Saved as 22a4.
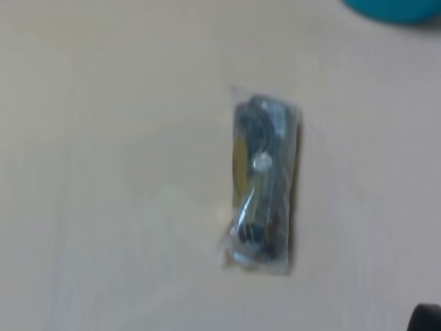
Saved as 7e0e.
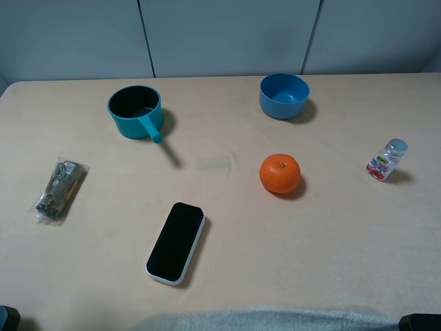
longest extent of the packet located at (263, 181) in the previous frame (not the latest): 5in
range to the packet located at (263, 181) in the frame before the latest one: 14in
